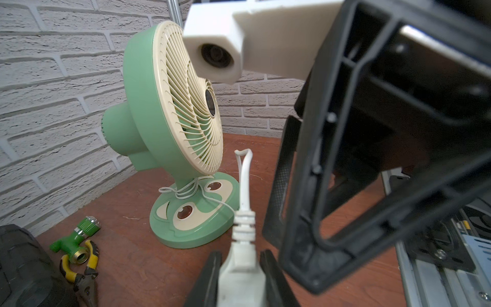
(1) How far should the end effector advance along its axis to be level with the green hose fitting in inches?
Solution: Roughly 8.0 inches
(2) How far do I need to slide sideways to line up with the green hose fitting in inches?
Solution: 13.1 inches left
